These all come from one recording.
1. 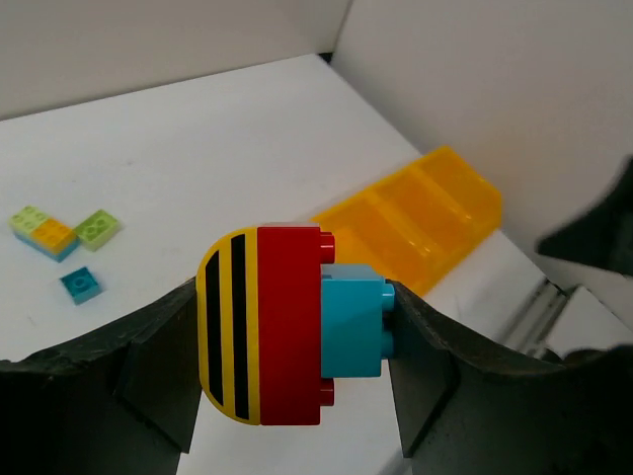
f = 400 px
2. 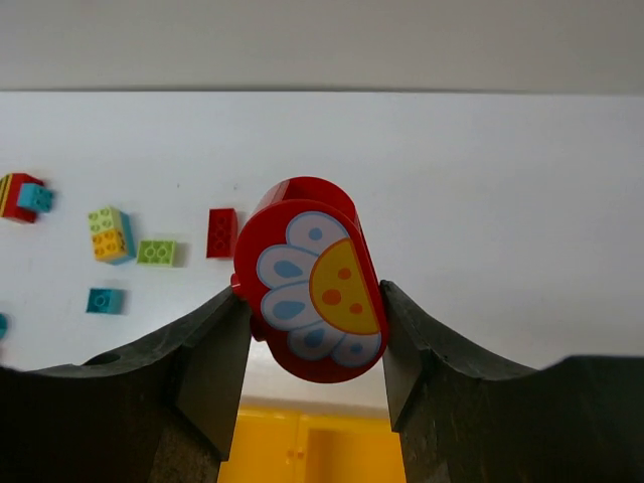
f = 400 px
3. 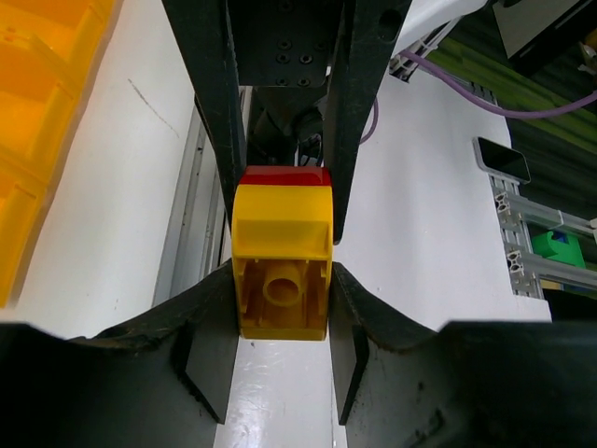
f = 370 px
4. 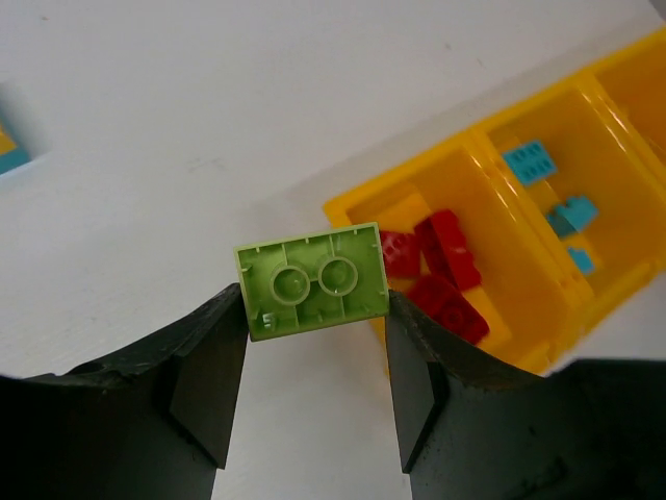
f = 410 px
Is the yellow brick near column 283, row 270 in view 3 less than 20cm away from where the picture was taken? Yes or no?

yes

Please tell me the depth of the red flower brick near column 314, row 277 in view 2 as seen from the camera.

11.6cm

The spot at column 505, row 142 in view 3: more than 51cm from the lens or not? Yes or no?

yes

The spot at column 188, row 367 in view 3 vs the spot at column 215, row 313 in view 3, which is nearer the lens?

the spot at column 188, row 367 in view 3

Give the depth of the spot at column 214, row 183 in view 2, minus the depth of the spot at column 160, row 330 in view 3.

45.1cm

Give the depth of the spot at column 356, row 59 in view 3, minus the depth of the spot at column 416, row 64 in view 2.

-35.6cm

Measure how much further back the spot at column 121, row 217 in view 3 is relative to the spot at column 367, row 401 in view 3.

33.4cm

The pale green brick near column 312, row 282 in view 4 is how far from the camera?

13.2cm

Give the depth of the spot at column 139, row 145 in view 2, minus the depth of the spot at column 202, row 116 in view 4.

22.8cm

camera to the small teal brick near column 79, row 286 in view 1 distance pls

45.8cm

